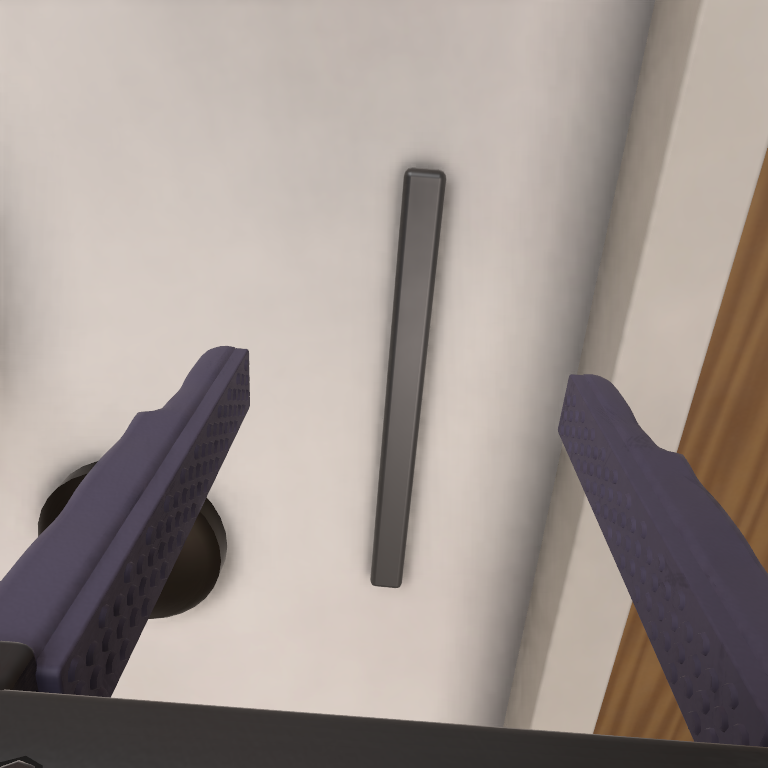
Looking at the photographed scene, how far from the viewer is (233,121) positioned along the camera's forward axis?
24.1 cm

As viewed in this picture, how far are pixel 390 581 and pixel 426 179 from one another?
0.627 ft

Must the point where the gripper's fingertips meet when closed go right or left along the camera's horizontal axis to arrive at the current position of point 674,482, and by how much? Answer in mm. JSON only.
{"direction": "right", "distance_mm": 48}

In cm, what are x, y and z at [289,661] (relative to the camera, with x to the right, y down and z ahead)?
(-5.2, 15.3, 35.8)

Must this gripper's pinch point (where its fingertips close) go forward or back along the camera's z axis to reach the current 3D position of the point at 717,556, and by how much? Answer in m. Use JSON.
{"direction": "back", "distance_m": 0.068}

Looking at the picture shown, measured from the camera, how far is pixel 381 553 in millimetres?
313

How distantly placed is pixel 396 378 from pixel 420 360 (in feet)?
0.043

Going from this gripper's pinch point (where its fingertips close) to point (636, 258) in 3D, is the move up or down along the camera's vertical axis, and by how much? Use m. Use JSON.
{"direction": "up", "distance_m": 0.043}

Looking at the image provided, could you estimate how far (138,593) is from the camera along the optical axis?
0.096m

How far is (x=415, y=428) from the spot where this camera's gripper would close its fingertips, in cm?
11.7

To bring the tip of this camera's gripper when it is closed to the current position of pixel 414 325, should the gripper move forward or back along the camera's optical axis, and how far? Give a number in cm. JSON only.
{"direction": "forward", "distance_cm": 9.5}

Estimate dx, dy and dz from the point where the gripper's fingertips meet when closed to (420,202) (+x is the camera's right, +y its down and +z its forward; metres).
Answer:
(0.008, -0.069, 0.074)

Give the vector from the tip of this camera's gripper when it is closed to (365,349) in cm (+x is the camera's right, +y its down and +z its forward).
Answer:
(-1.4, -1.6, 10.9)

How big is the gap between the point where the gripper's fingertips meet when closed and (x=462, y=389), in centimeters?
11.8

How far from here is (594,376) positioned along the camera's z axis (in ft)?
0.531

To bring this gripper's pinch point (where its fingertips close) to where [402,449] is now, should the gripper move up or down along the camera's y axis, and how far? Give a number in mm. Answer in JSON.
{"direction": "down", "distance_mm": 27}

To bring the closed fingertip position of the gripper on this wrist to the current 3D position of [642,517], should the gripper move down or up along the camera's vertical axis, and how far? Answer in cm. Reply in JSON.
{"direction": "down", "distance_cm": 2.2}

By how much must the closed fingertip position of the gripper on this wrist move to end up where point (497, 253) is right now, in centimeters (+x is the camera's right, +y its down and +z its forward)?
(3.9, -5.3, 8.8)

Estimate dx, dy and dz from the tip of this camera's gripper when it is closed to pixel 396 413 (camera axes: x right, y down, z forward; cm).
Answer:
(0.0, 1.1, 11.2)
